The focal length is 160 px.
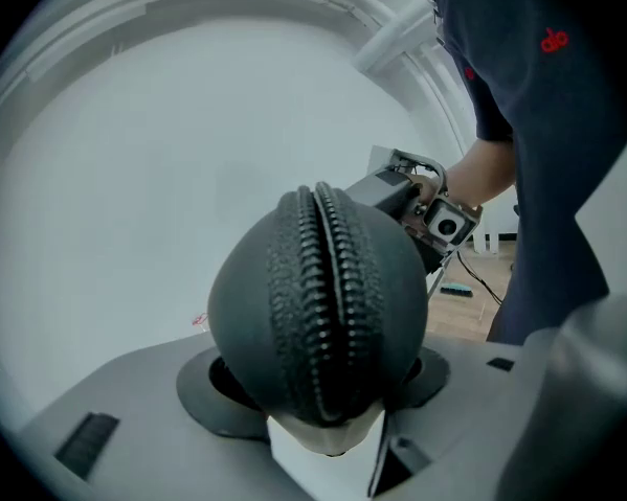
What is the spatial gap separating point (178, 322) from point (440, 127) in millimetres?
3164

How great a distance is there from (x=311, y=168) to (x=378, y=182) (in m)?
0.640

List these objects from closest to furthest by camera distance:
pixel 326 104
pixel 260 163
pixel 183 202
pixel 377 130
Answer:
pixel 183 202
pixel 260 163
pixel 326 104
pixel 377 130

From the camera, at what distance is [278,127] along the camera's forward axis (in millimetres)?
590

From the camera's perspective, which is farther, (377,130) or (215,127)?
(377,130)

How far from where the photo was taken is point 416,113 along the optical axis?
1.189 metres

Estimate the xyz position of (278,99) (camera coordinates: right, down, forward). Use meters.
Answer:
(-0.172, -0.736, 0.581)

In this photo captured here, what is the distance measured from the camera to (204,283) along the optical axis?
0.496 m

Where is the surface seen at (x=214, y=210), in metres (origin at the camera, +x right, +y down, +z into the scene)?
(-0.357, -0.141, 0.504)

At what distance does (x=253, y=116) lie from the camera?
540 millimetres

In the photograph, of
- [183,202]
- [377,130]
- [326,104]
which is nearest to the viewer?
[183,202]

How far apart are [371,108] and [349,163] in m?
0.618

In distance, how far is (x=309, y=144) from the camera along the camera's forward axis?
0.656 meters

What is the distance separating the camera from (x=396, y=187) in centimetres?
10.6

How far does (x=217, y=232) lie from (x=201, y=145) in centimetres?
35.3

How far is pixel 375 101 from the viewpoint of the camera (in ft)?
2.904

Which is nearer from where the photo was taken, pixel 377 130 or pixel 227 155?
pixel 227 155

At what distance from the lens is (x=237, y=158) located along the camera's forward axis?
52.7cm

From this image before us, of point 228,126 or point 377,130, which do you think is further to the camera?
point 377,130

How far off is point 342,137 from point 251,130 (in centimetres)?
47.9

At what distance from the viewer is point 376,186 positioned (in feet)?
0.353

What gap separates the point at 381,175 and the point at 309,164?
2.097ft

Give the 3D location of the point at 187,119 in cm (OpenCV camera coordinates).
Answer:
(-51.5, -52.7, 42.3)
